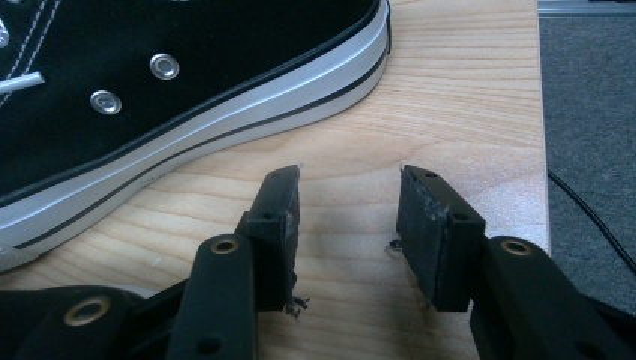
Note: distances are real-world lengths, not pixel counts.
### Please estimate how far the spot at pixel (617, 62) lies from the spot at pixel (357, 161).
about 43.9 inches

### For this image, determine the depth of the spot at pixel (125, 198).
about 5.6 inches

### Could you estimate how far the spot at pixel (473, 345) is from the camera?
about 3.6 inches

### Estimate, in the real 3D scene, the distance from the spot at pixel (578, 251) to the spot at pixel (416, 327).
about 29.8 inches

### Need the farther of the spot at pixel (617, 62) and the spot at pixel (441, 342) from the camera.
the spot at pixel (617, 62)

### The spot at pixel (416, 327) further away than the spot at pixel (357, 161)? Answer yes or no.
no

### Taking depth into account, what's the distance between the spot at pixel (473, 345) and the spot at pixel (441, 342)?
about 0.3 inches

